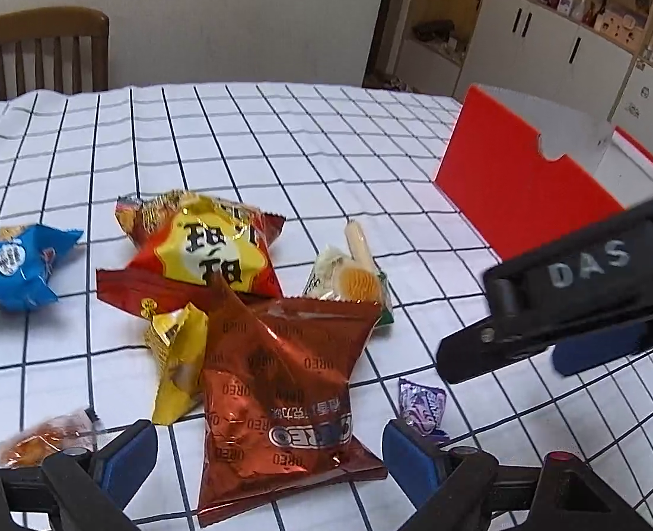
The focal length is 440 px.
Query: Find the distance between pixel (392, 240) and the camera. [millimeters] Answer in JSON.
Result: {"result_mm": 332}
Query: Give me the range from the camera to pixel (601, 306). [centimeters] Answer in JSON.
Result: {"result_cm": 11.1}
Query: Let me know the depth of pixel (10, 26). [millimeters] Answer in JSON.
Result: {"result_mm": 718}
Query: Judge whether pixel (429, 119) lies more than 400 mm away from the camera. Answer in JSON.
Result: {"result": true}
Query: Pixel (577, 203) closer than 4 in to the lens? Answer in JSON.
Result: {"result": false}
